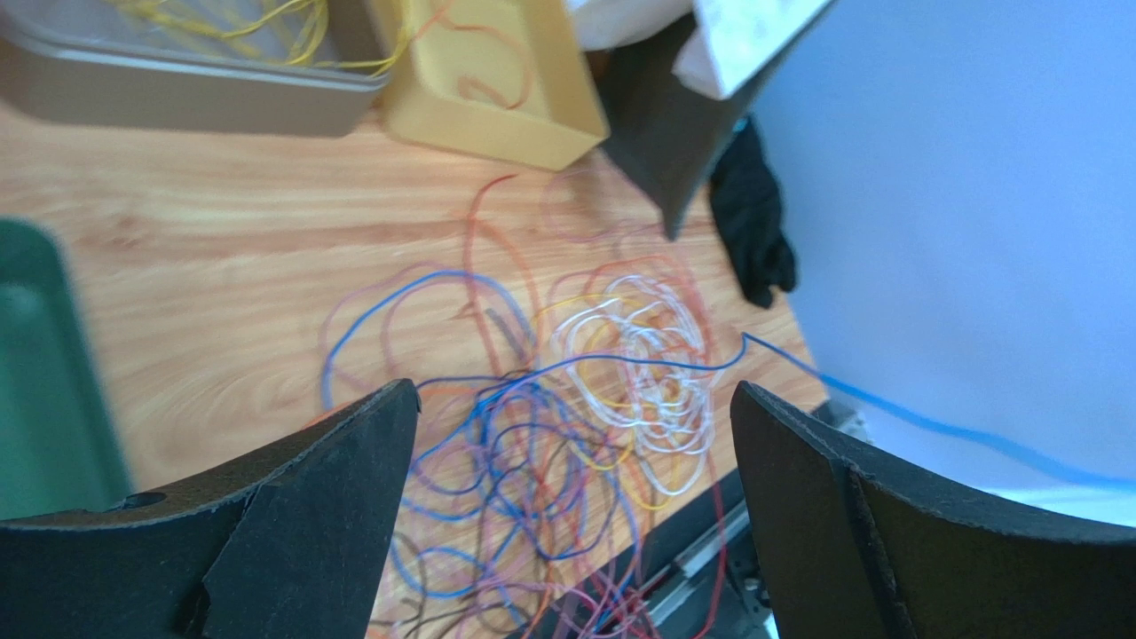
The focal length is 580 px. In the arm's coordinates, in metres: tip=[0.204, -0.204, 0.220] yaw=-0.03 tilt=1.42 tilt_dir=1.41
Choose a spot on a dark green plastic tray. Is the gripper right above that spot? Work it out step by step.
Dark green plastic tray: pixel (41, 374)
Where the gripper would land: (306, 511)
Gap right in the image ≈ -0.120 m
Gap up in the image ≈ 0.040 m
Image right, in the arm's axes = (cos(yaw), sin(yaw)) = (cos(-0.03), sin(-0.03)) = (1.000, -0.030)
Image up, in the arm's axes = (-sin(yaw), cos(yaw)) = (0.030, 1.000)
Move = gap right × image right + gap up × image up = -0.120 × (1.000, -0.030) + 0.040 × (0.030, 1.000) = (-0.119, 0.044) m
Goal = tip + move = (0.204, -0.204) + (-0.119, 0.044) = (0.085, -0.160) m
Distance to move = √((-0.119)² + 0.044²) = 0.127 m
Lined up (within 0.02 m)? 0.127 ≥ 0.02, so no
